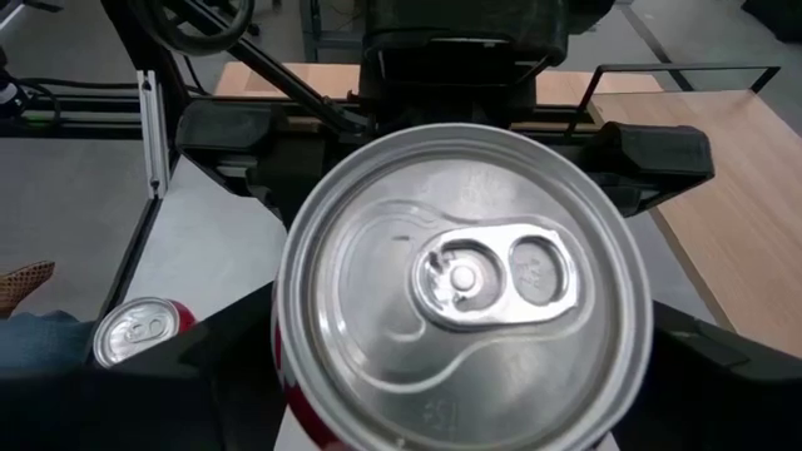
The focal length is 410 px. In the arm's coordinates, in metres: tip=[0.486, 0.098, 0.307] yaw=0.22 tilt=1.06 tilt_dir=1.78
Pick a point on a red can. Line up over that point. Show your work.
Red can: pixel (461, 313)
Spot straight below the gripper: (438, 294)
Error right in the image ≈ -0.002 m
Error up in the image ≈ -0.027 m
Image right, in the arm's axes = (cos(yaw), sin(yaw)) = (cos(0.22), sin(0.22)) = (0.976, 0.218)
Image up, in the arm's axes = (-sin(yaw), cos(yaw)) = (-0.218, 0.976)
Move = error right · image right + error up · image up = -0.002 · (0.976, 0.218) + (-0.027) · (-0.218, 0.976) = (0.004, -0.027) m
Goal = tip + move = (0.486, 0.098) + (0.004, -0.027) = (0.490, 0.071) m
Length of the move = √(0.004² + (-0.027)²) = 0.027 m
Lined up before the move (within 0.02 m)? 0.027 ≥ 0.02, so no
